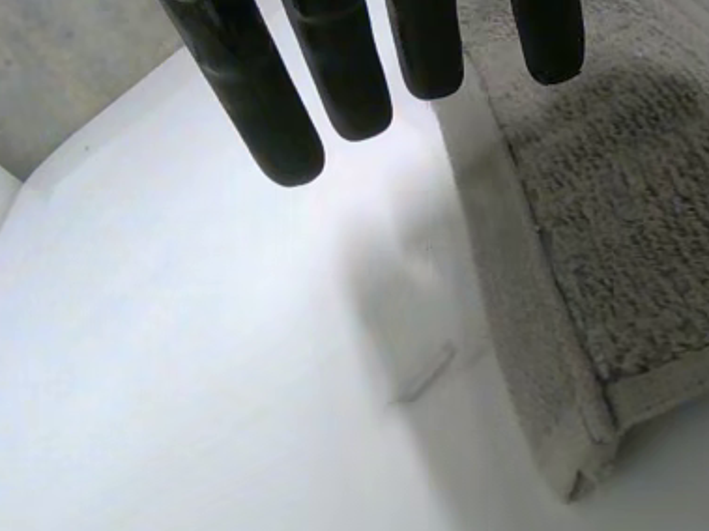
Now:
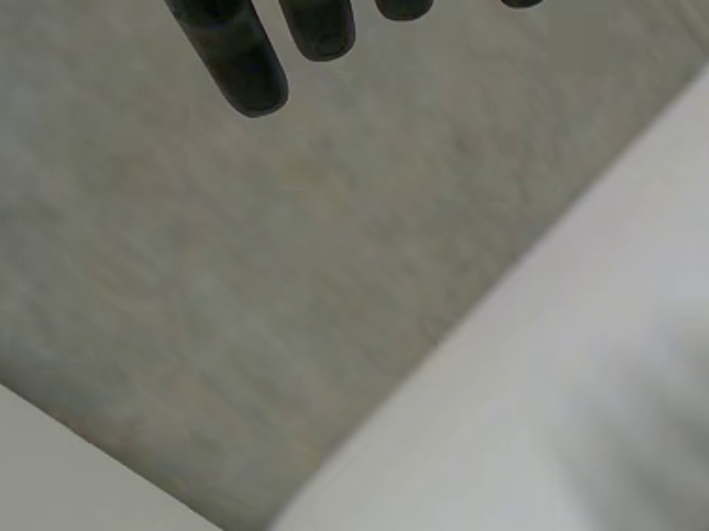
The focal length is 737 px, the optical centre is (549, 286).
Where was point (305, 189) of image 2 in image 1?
out of view
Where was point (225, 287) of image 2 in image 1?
out of view
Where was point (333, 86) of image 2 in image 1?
out of view
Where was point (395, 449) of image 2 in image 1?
[171, 81]
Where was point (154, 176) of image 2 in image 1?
out of view
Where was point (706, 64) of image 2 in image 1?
out of view
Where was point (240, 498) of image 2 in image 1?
[5, 128]
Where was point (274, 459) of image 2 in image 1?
[44, 93]
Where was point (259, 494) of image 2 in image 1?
[27, 127]
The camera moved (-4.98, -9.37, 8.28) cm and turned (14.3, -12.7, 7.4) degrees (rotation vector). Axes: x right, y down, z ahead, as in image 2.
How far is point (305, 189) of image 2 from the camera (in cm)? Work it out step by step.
Match in image 1: out of view, so can't triangulate
Depth by eye ≈ 55.4 cm
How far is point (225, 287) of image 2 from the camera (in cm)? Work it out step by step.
Match in image 1: out of view, so can't triangulate
Depth by eye ≈ 55.9 cm
